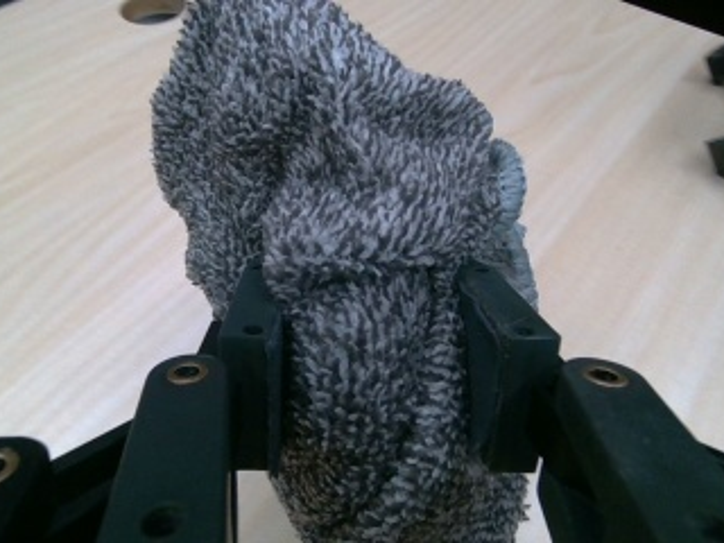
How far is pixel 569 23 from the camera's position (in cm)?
38.2

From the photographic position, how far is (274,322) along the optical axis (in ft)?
0.27

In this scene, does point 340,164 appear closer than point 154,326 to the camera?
Yes

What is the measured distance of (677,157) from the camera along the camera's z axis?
0.987ft

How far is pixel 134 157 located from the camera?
264mm

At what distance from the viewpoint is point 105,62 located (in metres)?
0.31

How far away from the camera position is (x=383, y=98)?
8.9cm

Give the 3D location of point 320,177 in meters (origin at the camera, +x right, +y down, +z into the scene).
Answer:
(-0.008, -0.017, 0.089)

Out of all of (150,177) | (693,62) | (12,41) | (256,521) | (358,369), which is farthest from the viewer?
(693,62)

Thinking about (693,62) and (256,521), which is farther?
(693,62)

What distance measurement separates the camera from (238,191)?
0.326ft

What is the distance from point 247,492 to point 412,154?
0.461ft

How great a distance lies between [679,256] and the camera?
25.6cm

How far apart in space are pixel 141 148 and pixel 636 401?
10.75 inches

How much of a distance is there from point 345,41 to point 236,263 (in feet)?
0.17

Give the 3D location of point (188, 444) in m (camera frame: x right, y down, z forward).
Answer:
(-0.020, 0.020, 0.056)

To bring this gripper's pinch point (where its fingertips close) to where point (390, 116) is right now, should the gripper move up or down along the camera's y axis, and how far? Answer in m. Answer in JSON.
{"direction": "up", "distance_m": 0.035}

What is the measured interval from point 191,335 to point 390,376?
146 mm

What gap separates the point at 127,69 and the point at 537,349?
0.33 metres

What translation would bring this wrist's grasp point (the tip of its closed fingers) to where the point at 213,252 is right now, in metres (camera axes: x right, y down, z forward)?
(-0.037, -0.011, 0.003)

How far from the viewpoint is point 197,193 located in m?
0.11

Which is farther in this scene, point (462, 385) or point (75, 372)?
point (75, 372)

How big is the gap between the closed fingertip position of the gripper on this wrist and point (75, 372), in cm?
14.7

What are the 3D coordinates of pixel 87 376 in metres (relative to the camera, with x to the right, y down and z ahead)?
(-0.113, 0.043, 0.192)

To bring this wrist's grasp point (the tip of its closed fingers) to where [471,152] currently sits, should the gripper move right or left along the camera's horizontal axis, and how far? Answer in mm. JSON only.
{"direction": "right", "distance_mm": 20}

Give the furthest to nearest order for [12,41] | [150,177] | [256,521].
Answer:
1. [12,41]
2. [150,177]
3. [256,521]

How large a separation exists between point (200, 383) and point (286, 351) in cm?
2.0
